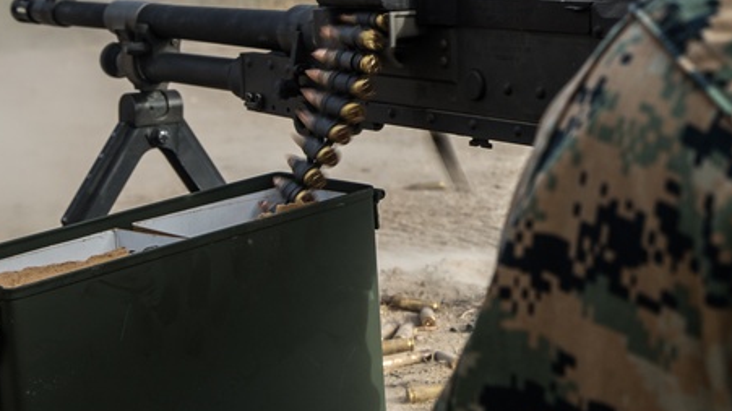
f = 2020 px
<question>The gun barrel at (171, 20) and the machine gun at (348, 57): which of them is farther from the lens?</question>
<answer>the gun barrel</answer>
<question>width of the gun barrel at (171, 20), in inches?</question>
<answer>about 1.2 inches</answer>
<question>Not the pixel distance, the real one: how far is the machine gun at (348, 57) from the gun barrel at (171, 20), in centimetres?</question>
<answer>about 41.9 centimetres</answer>
